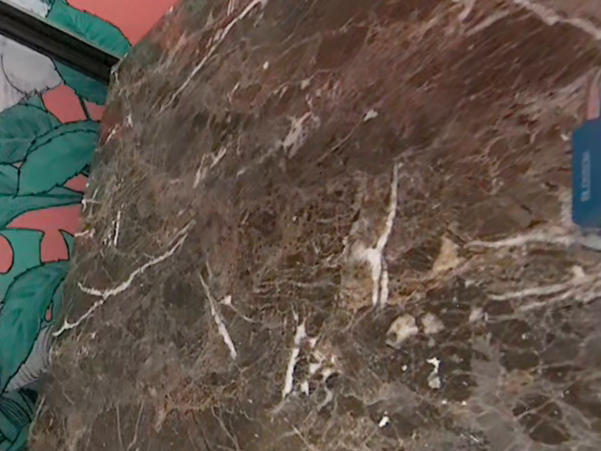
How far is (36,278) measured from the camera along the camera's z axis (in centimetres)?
72.7

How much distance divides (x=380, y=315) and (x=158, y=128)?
0.36 meters

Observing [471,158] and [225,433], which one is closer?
[471,158]

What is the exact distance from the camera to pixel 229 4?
1.884 feet

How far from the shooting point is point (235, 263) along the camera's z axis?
16.95 inches

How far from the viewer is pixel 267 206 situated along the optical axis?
1.394ft

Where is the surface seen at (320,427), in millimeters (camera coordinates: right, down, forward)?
(7, 96, 330)

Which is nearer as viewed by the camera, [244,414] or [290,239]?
[244,414]

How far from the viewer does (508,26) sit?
0.33m

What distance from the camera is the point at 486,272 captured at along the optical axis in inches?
11.57

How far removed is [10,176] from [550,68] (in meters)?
0.62

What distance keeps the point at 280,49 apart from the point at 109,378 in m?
0.29

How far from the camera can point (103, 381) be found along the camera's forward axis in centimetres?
53.1

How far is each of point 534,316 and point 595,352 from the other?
2.4cm

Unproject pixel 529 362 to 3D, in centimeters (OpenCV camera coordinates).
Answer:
(7.8, 4.8, 26.9)

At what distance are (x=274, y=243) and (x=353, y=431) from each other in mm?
129

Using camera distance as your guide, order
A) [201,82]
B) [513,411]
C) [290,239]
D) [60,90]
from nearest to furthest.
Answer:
[513,411] → [290,239] → [201,82] → [60,90]

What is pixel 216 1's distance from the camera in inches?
23.60

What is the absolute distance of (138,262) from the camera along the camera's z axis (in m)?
0.55

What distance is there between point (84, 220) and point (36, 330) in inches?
5.87

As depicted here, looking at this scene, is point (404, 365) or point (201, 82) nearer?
point (404, 365)

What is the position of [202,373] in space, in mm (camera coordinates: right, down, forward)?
(-67, 95, 419)

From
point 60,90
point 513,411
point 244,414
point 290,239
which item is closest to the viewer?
point 513,411
